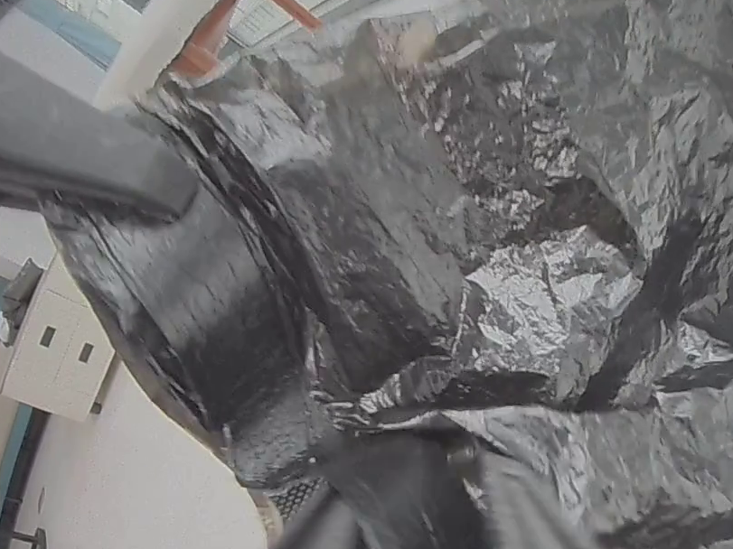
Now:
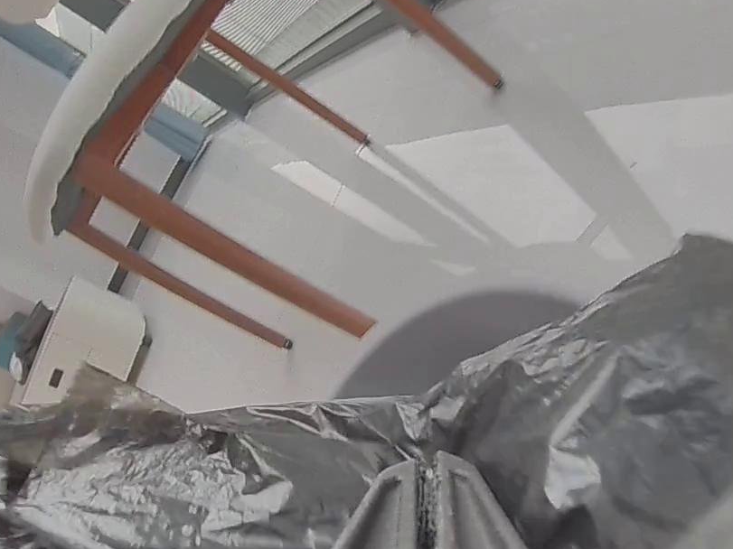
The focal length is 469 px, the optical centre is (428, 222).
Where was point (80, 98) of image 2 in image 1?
out of view
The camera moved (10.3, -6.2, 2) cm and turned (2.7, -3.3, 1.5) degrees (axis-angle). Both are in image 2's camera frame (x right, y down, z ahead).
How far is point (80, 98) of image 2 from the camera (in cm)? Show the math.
Match in image 1: out of view, so can't triangulate
Depth by eye ≈ 29.8 cm
